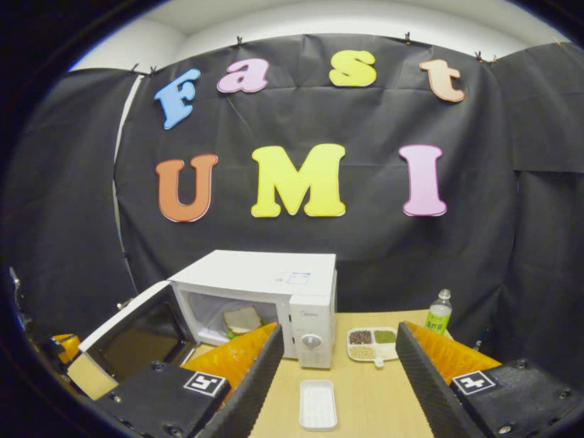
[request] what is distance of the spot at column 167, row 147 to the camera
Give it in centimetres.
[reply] Looks like 90.3 centimeters.
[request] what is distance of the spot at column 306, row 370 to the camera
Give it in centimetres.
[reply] Looks like 43.7 centimeters.
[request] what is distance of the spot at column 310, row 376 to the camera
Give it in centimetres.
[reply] Looks like 41.5 centimeters.
